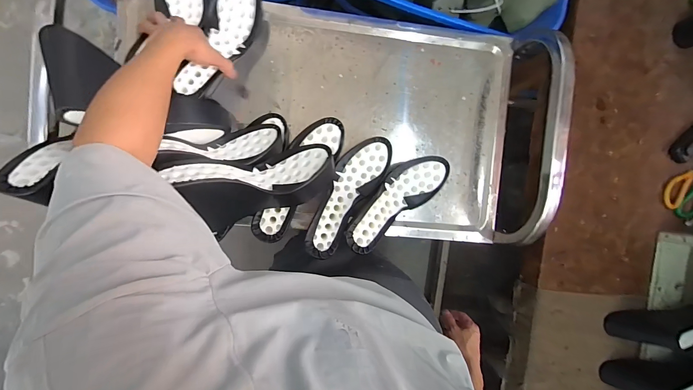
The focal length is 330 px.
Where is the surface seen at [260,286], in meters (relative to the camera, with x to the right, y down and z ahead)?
(-0.082, 0.087, 0.313)

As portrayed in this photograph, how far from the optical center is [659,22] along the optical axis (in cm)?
76.7

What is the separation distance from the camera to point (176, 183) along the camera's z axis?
16.98 inches

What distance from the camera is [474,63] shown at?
69.5cm

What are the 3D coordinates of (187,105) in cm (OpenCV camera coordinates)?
(-25.7, -14.6, 53.4)

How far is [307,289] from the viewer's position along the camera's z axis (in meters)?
0.339

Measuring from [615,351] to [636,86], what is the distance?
23.75 inches

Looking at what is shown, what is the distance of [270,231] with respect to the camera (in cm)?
55.1

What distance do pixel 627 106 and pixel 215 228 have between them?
911 mm

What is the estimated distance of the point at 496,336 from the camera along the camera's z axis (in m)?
1.427

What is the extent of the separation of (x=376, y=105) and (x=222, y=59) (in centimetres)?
30.3

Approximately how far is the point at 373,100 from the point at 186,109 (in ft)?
1.152

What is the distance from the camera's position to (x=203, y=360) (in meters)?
0.207

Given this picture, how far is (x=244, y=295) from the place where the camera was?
289mm

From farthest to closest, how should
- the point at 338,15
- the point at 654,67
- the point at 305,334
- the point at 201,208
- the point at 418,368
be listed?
the point at 654,67 > the point at 338,15 > the point at 201,208 > the point at 418,368 > the point at 305,334

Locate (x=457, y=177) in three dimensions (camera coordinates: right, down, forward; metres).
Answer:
(0.239, -0.038, 0.706)

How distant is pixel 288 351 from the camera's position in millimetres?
256

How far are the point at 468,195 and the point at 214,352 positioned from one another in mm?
613

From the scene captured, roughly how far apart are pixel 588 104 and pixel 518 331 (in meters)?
0.563

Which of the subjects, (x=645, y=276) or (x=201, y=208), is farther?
(x=645, y=276)

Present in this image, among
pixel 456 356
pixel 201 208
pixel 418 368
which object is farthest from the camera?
pixel 201 208

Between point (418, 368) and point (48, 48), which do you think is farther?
point (48, 48)

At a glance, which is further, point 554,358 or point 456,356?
point 554,358
